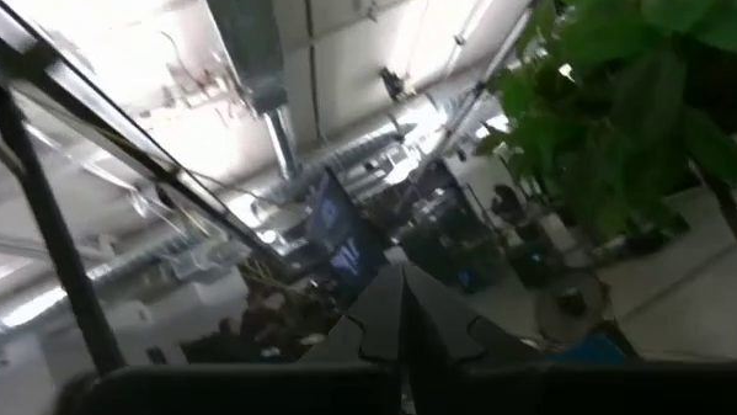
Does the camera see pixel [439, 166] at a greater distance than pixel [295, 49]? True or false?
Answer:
true
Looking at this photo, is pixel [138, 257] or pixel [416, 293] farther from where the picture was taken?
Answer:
pixel [138, 257]
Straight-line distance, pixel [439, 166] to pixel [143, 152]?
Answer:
about 4.70 metres
